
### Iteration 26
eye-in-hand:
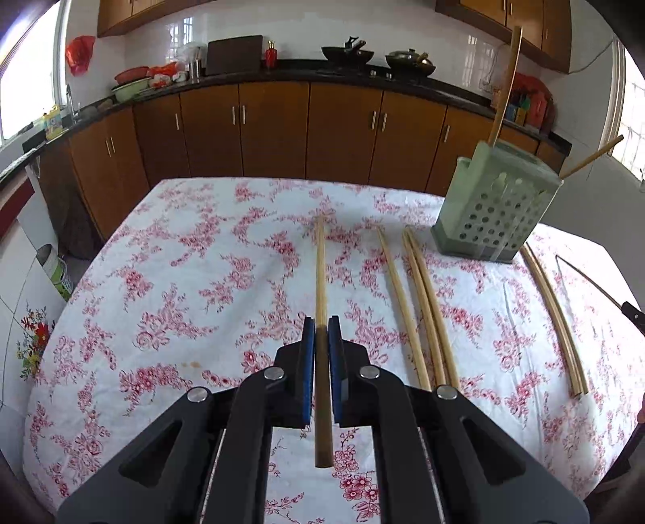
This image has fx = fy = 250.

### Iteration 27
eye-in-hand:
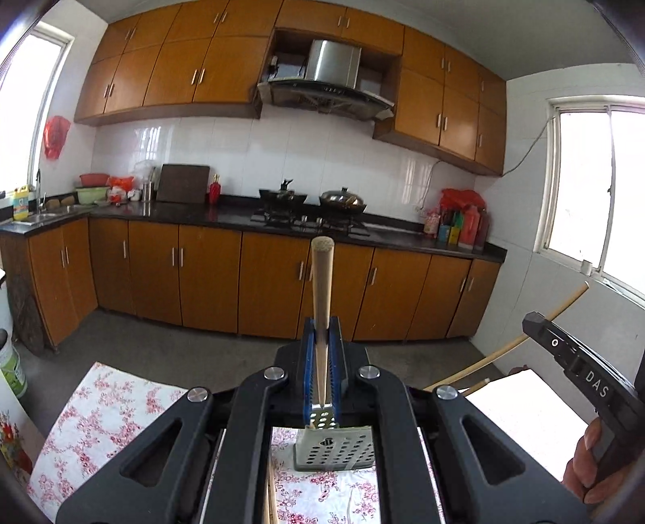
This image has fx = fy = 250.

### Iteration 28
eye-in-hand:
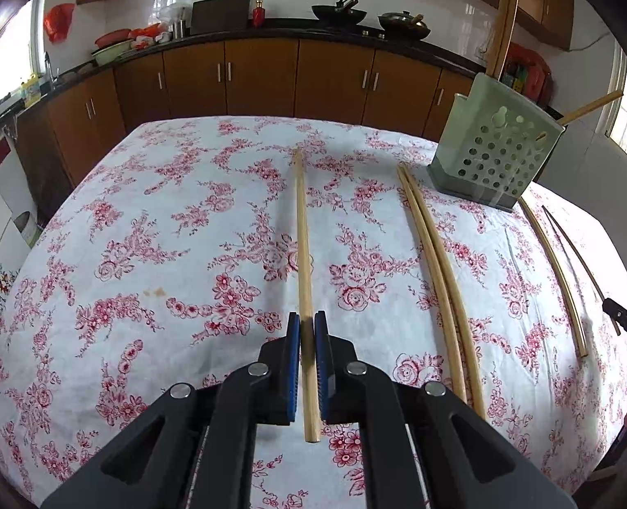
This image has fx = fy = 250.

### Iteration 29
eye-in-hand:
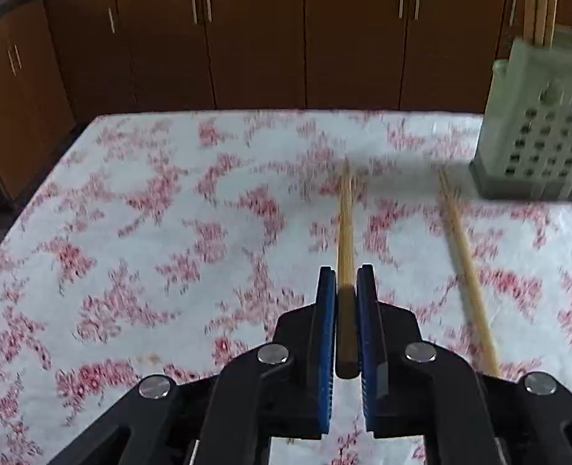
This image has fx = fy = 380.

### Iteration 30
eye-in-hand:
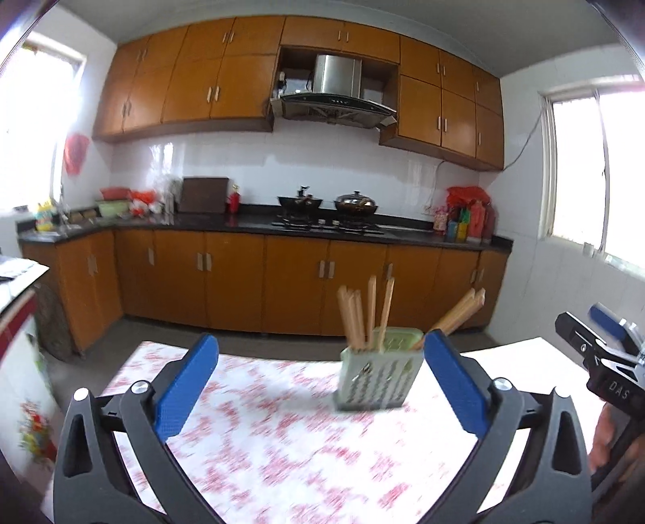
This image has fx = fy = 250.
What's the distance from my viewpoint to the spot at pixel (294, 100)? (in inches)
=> 53.3 in
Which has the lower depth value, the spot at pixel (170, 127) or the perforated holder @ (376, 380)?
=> The perforated holder @ (376, 380)
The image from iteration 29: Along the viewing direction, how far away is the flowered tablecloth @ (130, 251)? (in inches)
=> 11.2 in
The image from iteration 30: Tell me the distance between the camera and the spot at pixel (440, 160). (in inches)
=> 78.7 in
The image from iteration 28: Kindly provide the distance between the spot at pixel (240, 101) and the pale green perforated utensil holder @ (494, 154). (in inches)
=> 53.2 in
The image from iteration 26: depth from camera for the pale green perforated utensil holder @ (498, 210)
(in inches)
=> 8.7 in
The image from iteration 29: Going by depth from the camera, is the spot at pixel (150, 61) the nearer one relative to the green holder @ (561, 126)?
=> No
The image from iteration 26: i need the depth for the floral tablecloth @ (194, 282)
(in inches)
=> 8.5 in
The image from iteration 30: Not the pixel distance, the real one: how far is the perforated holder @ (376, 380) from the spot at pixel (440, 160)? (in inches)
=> 88.2 in
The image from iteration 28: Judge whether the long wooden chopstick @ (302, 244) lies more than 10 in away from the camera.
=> No
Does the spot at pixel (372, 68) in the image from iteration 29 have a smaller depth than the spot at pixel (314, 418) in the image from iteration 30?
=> No
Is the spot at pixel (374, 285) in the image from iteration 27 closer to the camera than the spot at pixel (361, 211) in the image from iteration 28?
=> No
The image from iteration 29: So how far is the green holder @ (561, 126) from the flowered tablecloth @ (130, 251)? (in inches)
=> 13.7 in
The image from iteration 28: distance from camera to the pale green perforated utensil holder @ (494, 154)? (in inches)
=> 8.0 in
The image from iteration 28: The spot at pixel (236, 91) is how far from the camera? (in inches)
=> 44.0 in
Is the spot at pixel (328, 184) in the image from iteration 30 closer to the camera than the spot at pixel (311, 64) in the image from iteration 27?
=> No
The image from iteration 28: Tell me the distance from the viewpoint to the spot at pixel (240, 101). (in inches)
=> 45.9 in
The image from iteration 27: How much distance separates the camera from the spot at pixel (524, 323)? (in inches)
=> 5.9 in
